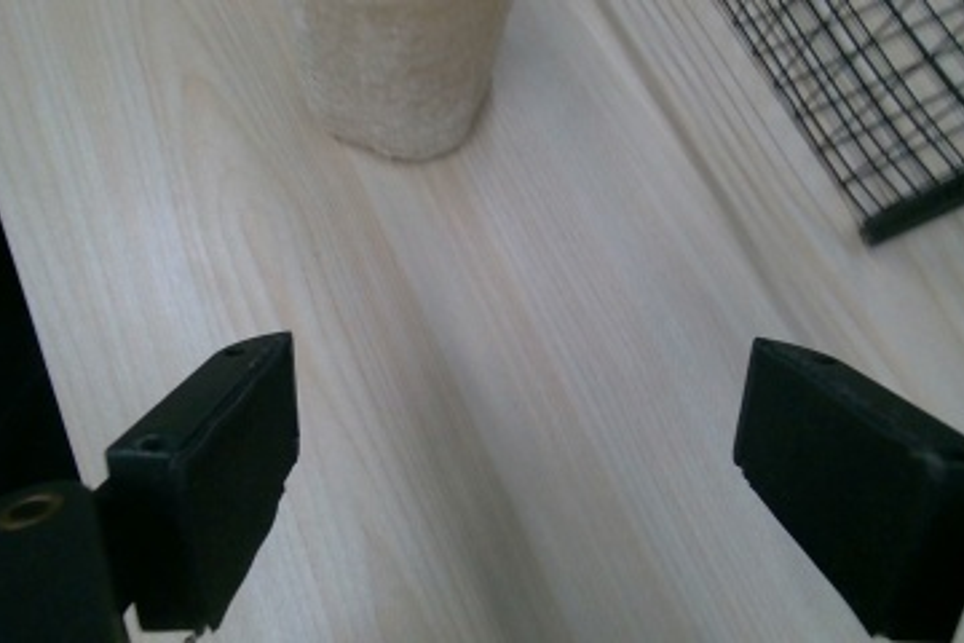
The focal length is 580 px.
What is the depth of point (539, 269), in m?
0.178
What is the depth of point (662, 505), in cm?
16.4
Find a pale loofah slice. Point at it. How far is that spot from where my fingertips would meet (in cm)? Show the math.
Where the fingertips would meet: at (505, 366), depth ~ 11.2 cm
Pale loofah slice: at (394, 54), depth ~ 14.2 cm
Ahead = object depth - fingertip depth = 14.2 - 11.2 = 3.0 cm
Right of the fingertips ~ -2.5 cm
Down from the fingertips ~ -7.4 cm
Distance = sqrt(ahead**2 + right**2 + down**2) = sqrt(3.0**2 + (-2.5)**2 + (-7.4)**2) = 8.4 cm
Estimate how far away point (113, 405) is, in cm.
16.8
